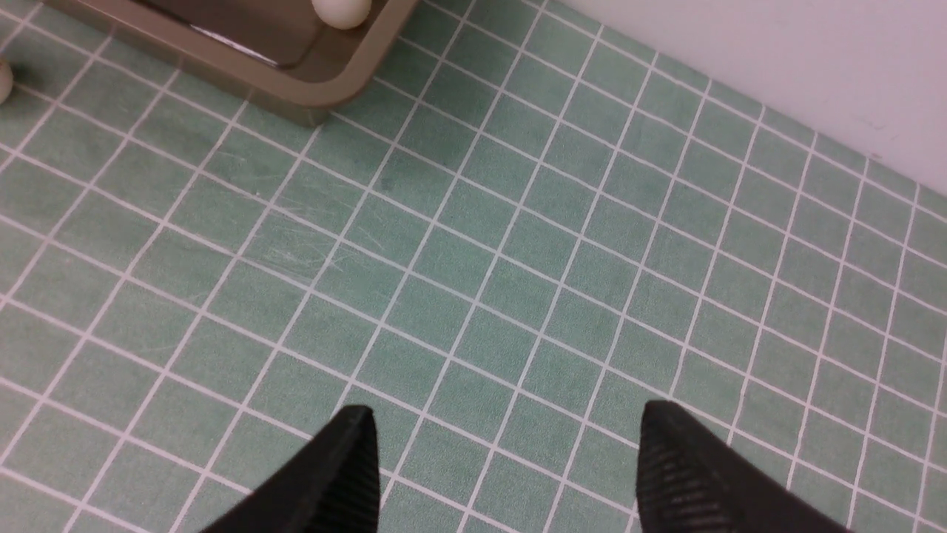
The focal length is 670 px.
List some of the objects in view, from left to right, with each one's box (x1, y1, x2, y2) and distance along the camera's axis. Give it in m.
- white round object: [0, 58, 13, 104]; 0.391 m
- brown tray: [47, 0, 418, 126]; 0.452 m

